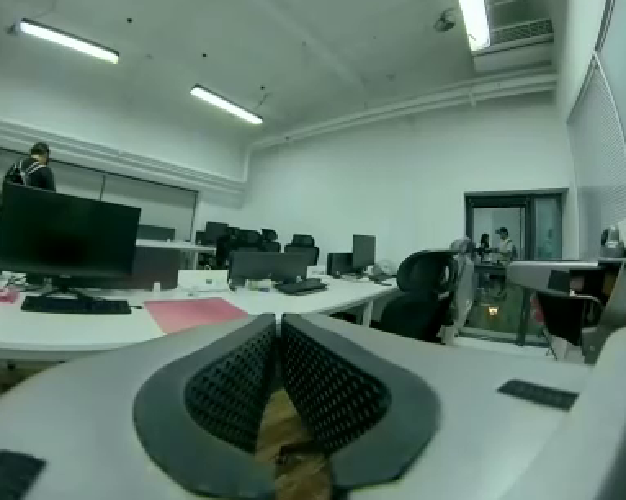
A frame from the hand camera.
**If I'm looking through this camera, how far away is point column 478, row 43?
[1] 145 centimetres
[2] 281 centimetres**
1

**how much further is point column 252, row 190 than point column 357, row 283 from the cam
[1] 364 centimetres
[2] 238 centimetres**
2

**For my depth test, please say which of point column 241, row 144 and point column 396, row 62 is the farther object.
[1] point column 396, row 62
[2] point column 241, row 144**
2

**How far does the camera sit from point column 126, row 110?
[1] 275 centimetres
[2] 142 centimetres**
1

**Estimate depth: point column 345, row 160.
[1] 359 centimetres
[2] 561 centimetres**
1

